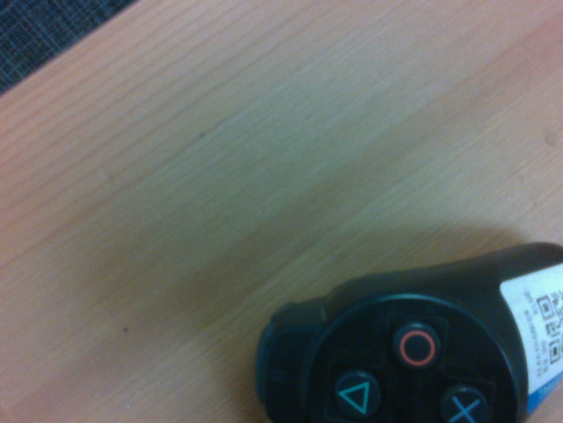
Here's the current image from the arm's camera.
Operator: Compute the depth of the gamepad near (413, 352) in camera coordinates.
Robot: 11.2 cm from the camera.
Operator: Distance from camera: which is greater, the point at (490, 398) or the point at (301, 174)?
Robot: The point at (301, 174), I'd say.
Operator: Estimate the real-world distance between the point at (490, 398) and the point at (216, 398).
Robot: That's roughly 8.1 cm.
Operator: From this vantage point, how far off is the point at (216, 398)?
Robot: Approximately 16.1 cm.
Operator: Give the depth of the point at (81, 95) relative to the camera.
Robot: The camera is 15.3 cm from the point at (81, 95).
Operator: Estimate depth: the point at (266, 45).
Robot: About 15.7 cm from the camera.
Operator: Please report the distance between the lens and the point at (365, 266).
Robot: Depth: 16.2 cm.
